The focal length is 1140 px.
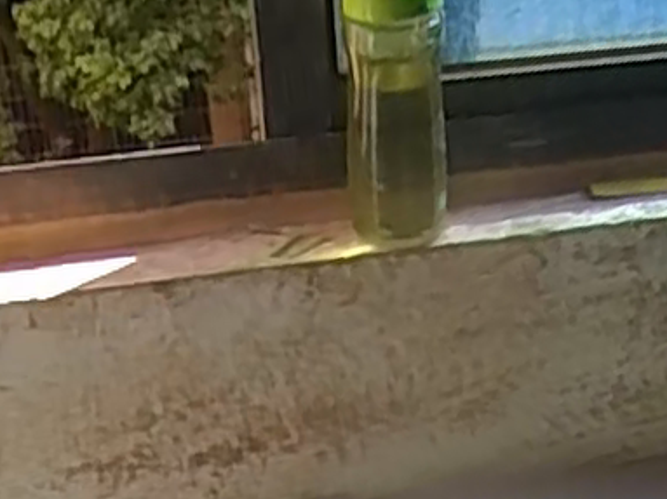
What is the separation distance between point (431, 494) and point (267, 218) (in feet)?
0.903

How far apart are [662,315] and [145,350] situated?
0.401 meters

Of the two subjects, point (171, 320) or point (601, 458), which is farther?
point (601, 458)

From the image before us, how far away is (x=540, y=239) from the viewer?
84.6 cm

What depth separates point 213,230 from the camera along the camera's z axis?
0.876 m

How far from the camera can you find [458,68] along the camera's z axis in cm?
86.9

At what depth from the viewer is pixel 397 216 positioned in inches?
33.16

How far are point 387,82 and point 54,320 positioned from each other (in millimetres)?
291

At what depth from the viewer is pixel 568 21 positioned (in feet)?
2.954

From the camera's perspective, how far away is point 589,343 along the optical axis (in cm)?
89.0

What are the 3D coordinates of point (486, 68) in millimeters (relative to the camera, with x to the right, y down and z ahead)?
(118, -140, 873)

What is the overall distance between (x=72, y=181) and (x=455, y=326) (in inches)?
12.22

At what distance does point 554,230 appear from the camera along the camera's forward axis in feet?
2.775

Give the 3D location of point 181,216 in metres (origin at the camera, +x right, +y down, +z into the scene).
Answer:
(-0.116, -0.025, 0.877)

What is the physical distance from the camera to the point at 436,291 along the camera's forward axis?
2.803 ft

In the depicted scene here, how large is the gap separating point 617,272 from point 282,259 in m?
0.255

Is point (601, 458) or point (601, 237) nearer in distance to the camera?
point (601, 237)

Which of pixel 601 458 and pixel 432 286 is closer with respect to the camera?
pixel 432 286

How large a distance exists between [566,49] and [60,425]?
481 millimetres

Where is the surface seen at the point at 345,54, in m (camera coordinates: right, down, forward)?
(0.009, -0.142, 0.830)

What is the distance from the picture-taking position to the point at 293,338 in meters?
0.849
